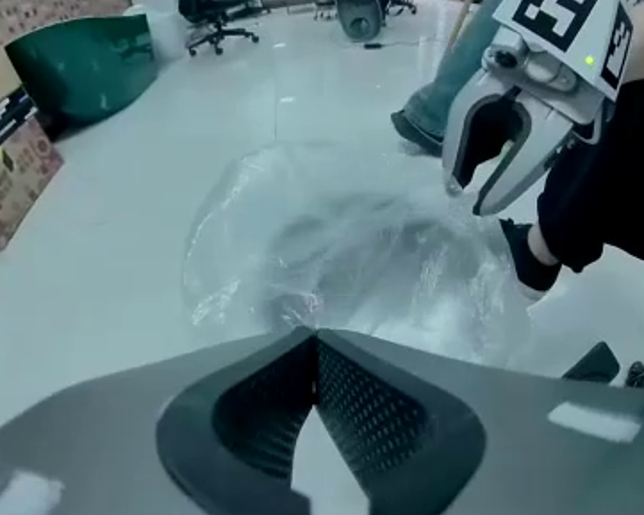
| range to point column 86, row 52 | 889 millimetres |
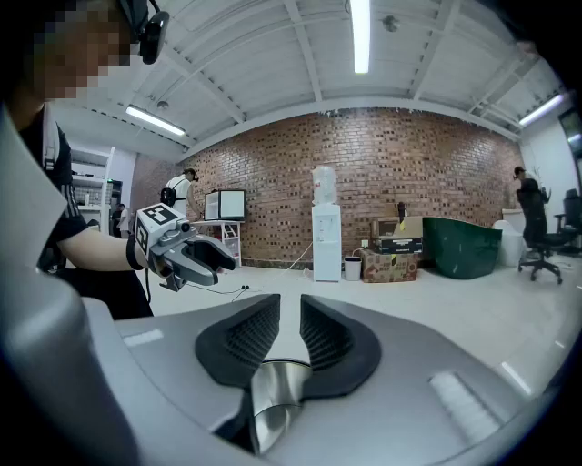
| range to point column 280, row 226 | 2031 millimetres |
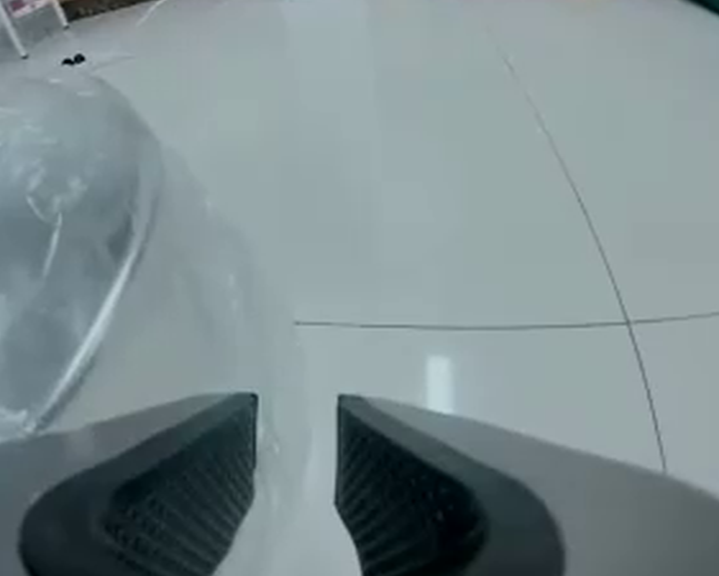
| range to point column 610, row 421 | 347 millimetres |
